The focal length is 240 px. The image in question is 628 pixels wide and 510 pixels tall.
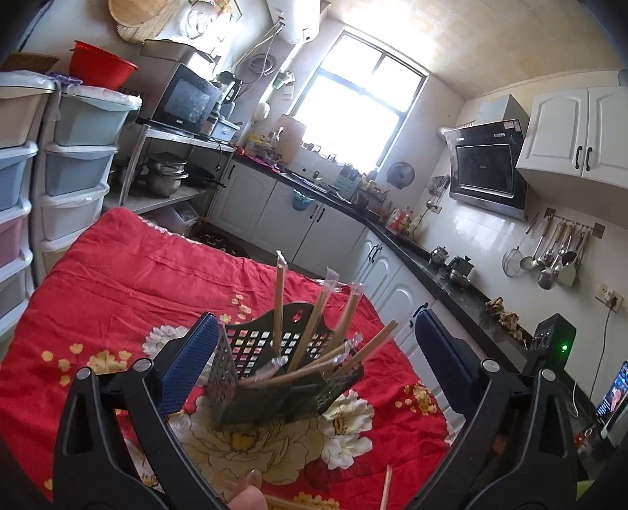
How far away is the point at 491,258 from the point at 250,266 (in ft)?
4.568

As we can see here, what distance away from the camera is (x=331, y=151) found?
2.362 metres

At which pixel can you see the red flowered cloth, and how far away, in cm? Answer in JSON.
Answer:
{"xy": [126, 286], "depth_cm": 31.1}

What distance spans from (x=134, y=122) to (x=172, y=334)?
2.624 feet

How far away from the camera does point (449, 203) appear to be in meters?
1.860

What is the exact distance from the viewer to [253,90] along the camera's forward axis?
178.5cm

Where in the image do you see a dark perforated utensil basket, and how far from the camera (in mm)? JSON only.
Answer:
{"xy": [267, 403], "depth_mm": 220}

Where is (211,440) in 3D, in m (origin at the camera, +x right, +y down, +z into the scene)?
(-0.112, 0.210, 0.187)

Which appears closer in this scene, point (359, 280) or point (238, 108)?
point (359, 280)

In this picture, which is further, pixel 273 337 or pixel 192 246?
pixel 192 246

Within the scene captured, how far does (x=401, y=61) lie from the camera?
6.722 feet

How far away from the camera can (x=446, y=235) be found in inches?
68.65

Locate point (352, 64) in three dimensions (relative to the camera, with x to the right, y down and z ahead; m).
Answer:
(0.433, -2.078, 2.092)

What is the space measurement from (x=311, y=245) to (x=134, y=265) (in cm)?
168.5

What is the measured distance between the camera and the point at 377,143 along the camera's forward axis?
2.353 meters

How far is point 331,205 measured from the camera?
75.12 inches

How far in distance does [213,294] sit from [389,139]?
8.243ft

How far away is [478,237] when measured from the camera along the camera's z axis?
138.2cm

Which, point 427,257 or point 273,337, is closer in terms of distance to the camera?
point 273,337

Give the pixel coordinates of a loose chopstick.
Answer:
(387,487)
